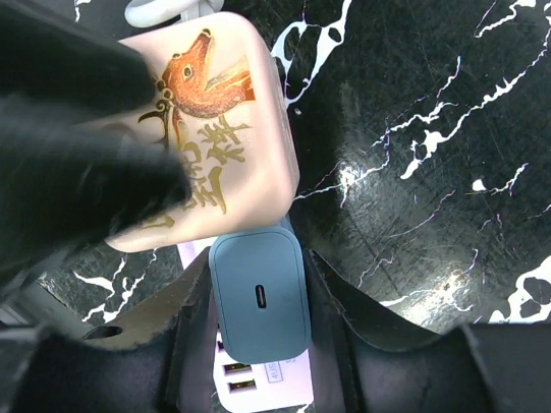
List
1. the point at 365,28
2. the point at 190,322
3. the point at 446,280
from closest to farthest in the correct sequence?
1. the point at 190,322
2. the point at 365,28
3. the point at 446,280

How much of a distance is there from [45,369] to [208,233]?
0.236ft

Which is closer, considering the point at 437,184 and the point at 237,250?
the point at 237,250

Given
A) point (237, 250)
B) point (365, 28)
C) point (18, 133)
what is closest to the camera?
point (18, 133)

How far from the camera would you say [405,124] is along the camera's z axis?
18.6 cm

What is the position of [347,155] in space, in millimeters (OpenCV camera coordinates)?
(34, -25, 191)

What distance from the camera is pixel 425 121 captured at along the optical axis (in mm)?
186

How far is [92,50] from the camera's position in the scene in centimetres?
8.3

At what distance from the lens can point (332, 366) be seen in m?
0.081

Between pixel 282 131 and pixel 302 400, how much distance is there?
5.30 inches

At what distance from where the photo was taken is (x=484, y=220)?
19.3 cm

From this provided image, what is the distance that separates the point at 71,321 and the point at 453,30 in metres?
0.244

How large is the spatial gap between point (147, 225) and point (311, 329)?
5.7 cm

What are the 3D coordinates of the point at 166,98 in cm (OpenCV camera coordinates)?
(-2.8, -2.8, 10.1)

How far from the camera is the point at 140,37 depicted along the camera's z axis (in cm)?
10.0

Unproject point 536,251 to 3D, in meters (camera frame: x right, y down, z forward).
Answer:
(0.127, 0.022, 0.195)

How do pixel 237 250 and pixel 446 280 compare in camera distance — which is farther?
pixel 446 280

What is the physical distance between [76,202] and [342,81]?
150 millimetres

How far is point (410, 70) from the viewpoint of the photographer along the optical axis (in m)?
0.181

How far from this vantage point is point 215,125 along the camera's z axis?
0.331 feet

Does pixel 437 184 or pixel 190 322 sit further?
pixel 437 184

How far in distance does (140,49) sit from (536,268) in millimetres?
202

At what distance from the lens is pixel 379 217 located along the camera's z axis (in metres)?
0.196
